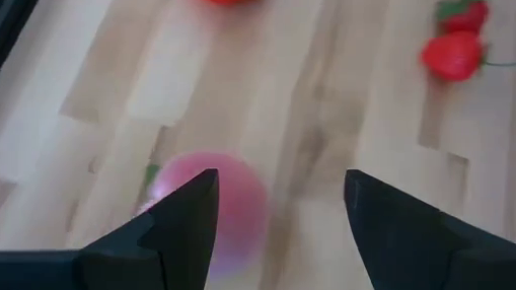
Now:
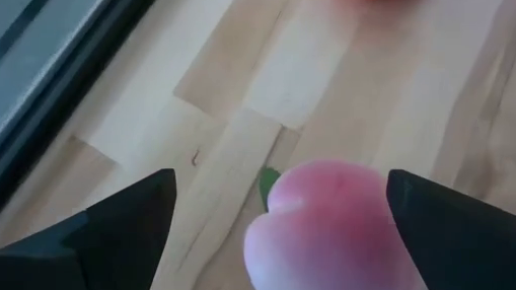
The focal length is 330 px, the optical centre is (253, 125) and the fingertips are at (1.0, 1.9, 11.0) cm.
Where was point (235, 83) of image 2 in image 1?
[117, 95]
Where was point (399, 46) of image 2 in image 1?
[250, 46]
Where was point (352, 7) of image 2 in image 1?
[209, 16]
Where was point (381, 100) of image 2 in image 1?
[240, 94]
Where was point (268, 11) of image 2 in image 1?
[137, 27]
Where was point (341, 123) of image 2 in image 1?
[210, 116]
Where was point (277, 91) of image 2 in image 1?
[154, 97]
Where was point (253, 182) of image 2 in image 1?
[144, 178]
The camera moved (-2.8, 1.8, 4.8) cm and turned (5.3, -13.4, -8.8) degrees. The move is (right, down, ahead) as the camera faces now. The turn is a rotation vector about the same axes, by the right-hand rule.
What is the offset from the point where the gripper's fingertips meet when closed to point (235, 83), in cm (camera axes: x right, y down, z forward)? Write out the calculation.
Same point in image 1: (117, 95)
Lens distortion: small
Corrected for the turn = (117, 95) rotated by (-5.3, 13.4, 8.8) degrees = (204, 113)
Disparity in x = 204 − 235 = -31 px
Pixels from centre = 204 − 253 = -49 px
Depth = (focal length × move right − pixels from centre × move ahead) / disparity = (330 × (-2.8) − (-49) × 4.8) / (-31) = (-924 − (-235.2)) / (-31) = -688.8 / (-31) = 22.2 cm
Right of the camera = (x − centre x) × depth / focal length = (235 − 253) × 22.2 / 330 = -1.2 cm
Down from the camera = (y − centre y) × depth / focal length = (83 − 125) × 22.2 / 330 = -2.8 cm
From the fingertips = (right, down, depth) − fingertips = (-1.2, -2.8, 22.2) − (1.0, 1.9, 11.0) = (-2.2, -4.7, 11.2) cm
Between the fingers? no
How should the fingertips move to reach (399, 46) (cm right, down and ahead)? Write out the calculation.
Same point in image 1: (250, 46)
Lens distortion: small
Corrected for the turn = (250, 46) rotated by (-5.3, 13.4, 8.8) degrees = (338, 82)
Disparity in x = 338 − 399 = -61 px
Pixels from centre = 338 − 253 = 85 px
Depth = (focal length × move right − pixels from centre × move ahead) / disparity = (330 × (-2.8) − 85 × 4.8) / (-61) = (-924 − 408) / (-61) = -1332 / (-61) = 21.8 cm
Right of the camera ≈ 9.8 cm
Down from the camera ≈ -5.3 cm
From the fingertips = (right, down, depth) − fingertips = (9.8, -5.3, 21.8) − (1.0, 1.9, 11.0) = (8.8, -7.2, 10.8) cm
Between the fingers? no
